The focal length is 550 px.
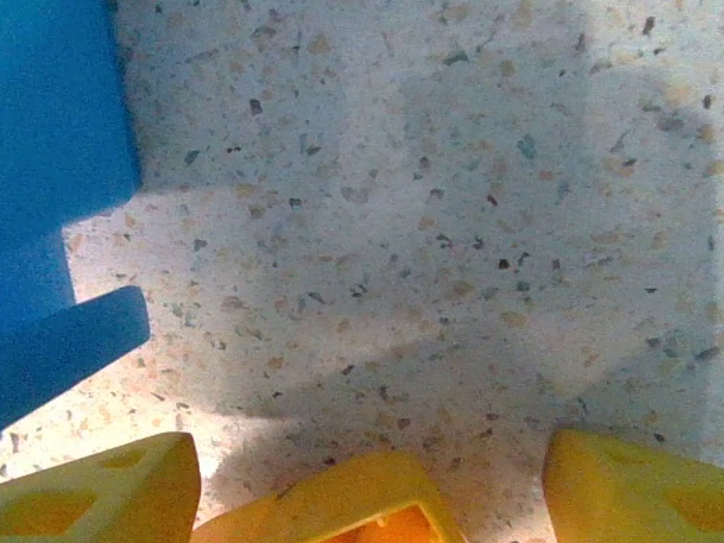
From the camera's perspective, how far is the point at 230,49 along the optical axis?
0.088 metres

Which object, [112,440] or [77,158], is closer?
[77,158]

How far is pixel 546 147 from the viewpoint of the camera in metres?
0.082

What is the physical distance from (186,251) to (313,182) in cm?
2.7

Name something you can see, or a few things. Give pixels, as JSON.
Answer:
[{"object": "upturned yellow-orange brick", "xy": [346, 529]}]

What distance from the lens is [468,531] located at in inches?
3.96

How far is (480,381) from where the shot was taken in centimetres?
9.3

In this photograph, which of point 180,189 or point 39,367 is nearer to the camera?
point 39,367

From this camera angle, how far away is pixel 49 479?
0.074 meters

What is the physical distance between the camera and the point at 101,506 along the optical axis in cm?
6.7

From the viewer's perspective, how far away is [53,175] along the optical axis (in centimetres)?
7.6

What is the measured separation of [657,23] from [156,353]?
0.329 feet

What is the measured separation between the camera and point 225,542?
0.095m

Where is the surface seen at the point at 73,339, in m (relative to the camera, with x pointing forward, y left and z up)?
(0.074, 0.039, -0.009)

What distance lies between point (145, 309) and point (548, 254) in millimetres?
69

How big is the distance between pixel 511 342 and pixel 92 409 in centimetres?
8.4

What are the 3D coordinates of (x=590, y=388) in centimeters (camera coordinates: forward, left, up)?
(8.9, -3.7, -1.9)

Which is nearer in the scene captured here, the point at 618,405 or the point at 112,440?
the point at 618,405
